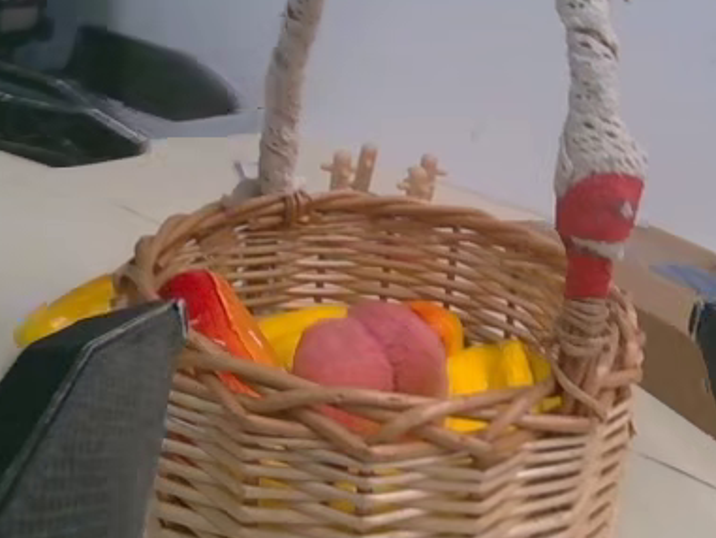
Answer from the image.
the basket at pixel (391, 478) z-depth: 0.20 metres
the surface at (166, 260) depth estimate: 0.28 metres
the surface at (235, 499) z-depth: 0.21 metres
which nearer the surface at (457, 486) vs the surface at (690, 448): the surface at (457, 486)
